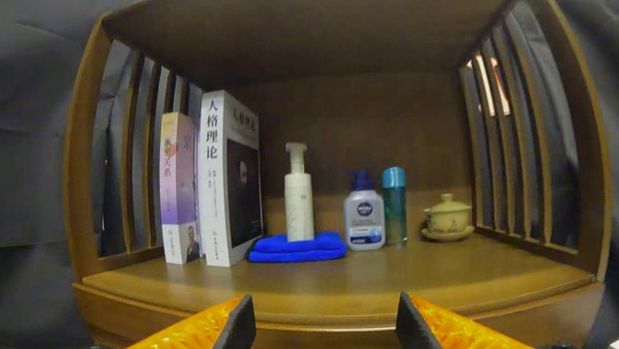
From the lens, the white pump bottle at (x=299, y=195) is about 47.4 centimetres away.
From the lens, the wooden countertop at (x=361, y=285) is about 28.5 centimetres away.
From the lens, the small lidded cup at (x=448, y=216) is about 43.9 centimetres away.
